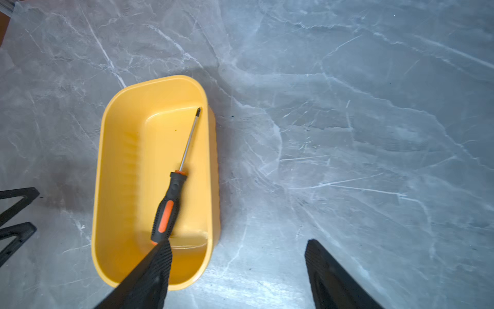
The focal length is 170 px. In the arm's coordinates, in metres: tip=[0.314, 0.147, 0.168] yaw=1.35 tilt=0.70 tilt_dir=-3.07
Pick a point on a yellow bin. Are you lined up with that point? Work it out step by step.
Yellow bin: pixel (150, 113)
Going straight down, the gripper lands at: (266, 211)
Gap right in the image ≈ -0.194 m
Gap up in the image ≈ 0.149 m
Image right, in the arm's axes = (cos(yaw), sin(yaw)) = (cos(1.35), sin(1.35)) = (0.219, 0.976)
Image up, in the arm's axes = (-sin(yaw), cos(yaw)) = (-0.976, 0.219)
Move = gap right × image right + gap up × image up = -0.194 × (0.219, 0.976) + 0.149 × (-0.976, 0.219) = (-0.188, -0.157) m
Goal = tip + move = (0.314, 0.147) + (-0.188, -0.157) = (0.126, -0.010) m
Distance to move = √((-0.188)² + (-0.157)²) = 0.245 m
Lined up (within 0.02 m)? 0.245 ≥ 0.02, so no
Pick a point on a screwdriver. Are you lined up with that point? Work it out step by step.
Screwdriver: pixel (167, 213)
Going straight down, the gripper lands at: (266, 211)
Gap right in the image ≈ -0.135 m
Gap up in the image ≈ -0.002 m
Image right, in the arm's axes = (cos(yaw), sin(yaw)) = (cos(1.35), sin(1.35)) = (0.219, 0.976)
Image up, in the arm's axes = (-sin(yaw), cos(yaw)) = (-0.976, 0.219)
Move = gap right × image right + gap up × image up = -0.135 × (0.219, 0.976) + (-0.002) × (-0.976, 0.219) = (-0.028, -0.132) m
Goal = tip + move = (0.314, 0.147) + (-0.028, -0.132) = (0.286, 0.015) m
Distance to move = √((-0.028)² + (-0.132)²) = 0.135 m
Lined up (within 0.02 m)? 0.135 ≥ 0.02, so no
